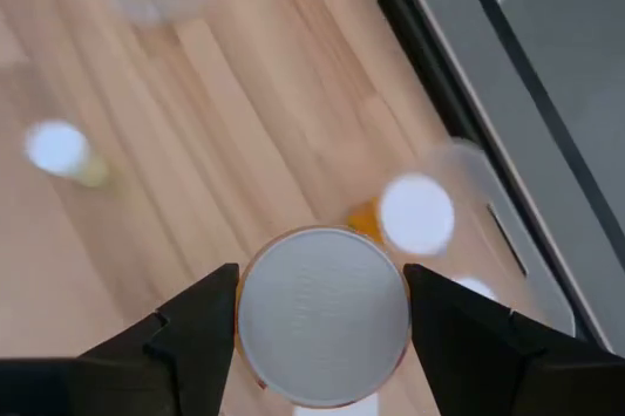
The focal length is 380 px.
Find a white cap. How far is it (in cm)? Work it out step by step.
Location: (415, 206)
Edges: (416, 174), (416, 253)
Apparent size = 253 - 174 = 79 px
Actual size ~ 4.5 cm
Distance = focal length * actual size / apparent size = 380 * 4.5 / 79 = 21.6 cm
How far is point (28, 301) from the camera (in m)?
0.24
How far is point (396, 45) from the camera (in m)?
0.31
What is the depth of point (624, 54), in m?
1.47
